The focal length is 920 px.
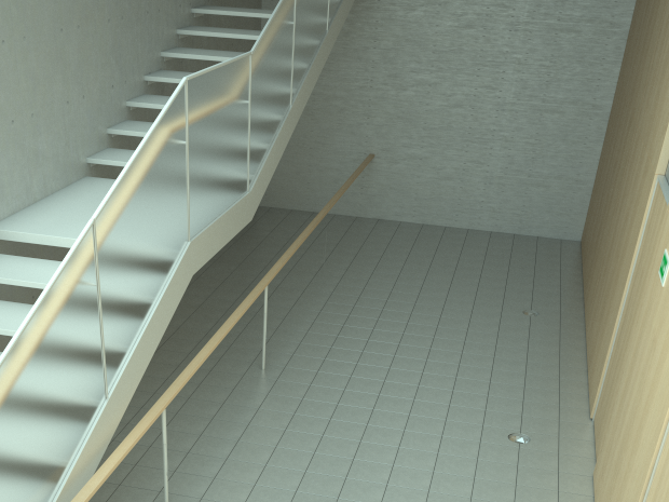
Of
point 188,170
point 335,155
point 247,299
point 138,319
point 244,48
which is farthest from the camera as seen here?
point 335,155

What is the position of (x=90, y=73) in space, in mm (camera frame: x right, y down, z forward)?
(-2099, -1429, 8740)

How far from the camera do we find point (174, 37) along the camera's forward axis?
10744 millimetres

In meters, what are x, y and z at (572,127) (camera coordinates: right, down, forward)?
(3.10, -1.47, 13.58)

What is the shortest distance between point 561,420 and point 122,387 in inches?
168

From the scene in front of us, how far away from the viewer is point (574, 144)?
13.6m

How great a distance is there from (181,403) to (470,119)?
7131 millimetres

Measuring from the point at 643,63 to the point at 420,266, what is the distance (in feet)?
10.8

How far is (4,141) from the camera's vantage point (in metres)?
7.31

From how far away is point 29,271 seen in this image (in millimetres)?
6667

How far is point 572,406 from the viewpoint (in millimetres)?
8566

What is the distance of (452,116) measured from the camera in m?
13.8

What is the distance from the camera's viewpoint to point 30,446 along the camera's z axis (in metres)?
4.53

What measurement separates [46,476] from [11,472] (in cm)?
40

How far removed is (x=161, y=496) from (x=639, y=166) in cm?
512

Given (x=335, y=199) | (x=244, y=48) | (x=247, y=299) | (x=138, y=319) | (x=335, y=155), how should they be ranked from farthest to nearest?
(x=335, y=155) > (x=244, y=48) > (x=335, y=199) > (x=247, y=299) > (x=138, y=319)

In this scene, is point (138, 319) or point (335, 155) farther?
point (335, 155)

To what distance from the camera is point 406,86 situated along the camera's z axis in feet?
45.5

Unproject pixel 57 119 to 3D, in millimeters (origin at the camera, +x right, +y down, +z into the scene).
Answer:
(-2250, -1014, 8151)

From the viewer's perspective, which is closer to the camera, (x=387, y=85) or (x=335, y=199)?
(x=335, y=199)

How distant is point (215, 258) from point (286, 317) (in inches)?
85.2

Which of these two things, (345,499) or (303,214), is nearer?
(345,499)

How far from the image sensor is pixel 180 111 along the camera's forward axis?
646 centimetres
